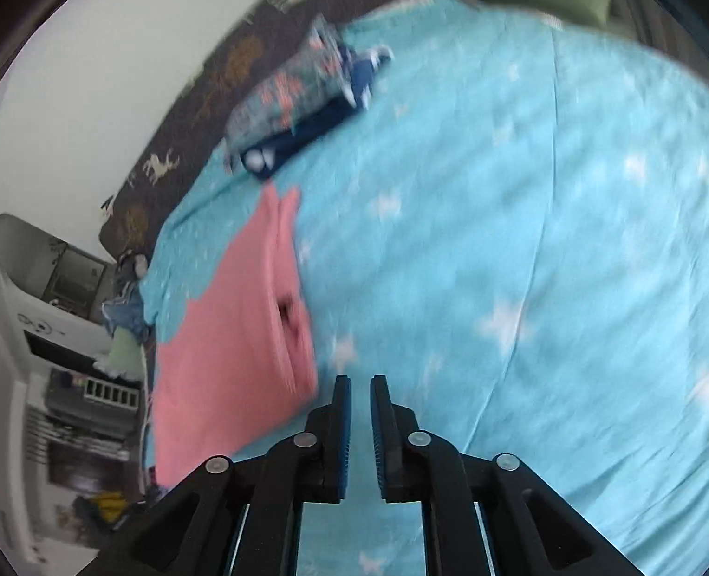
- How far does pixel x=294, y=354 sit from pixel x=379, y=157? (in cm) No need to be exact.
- My estimate is 18 centimetres.
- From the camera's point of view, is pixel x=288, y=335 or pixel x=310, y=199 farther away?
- My answer is pixel x=310, y=199.
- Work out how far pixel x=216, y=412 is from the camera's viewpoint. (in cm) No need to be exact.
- It's 24 centimetres away.
